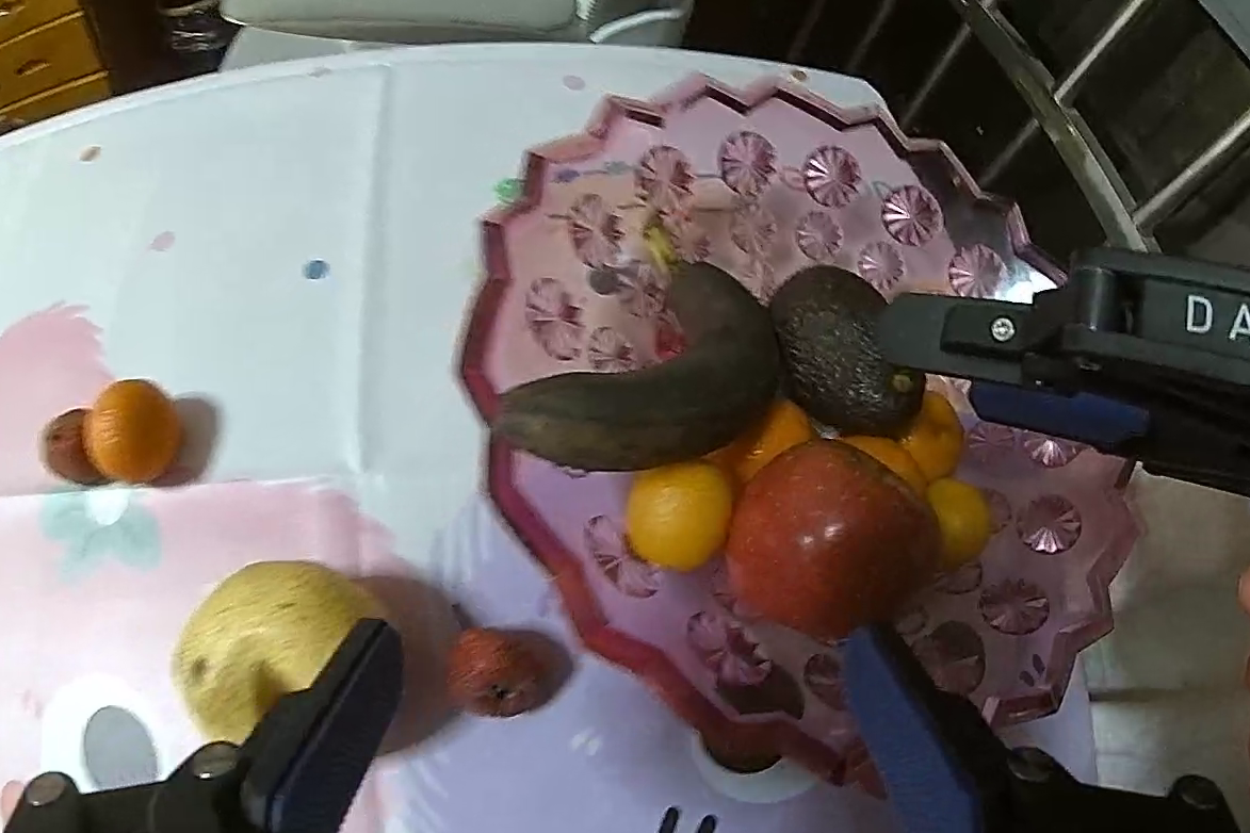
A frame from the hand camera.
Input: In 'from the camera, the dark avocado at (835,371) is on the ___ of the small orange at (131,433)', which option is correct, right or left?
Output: right
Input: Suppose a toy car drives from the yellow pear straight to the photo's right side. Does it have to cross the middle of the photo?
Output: yes
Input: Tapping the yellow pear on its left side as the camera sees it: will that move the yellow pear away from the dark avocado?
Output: no
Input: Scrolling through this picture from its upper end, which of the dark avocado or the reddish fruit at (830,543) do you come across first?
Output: the dark avocado
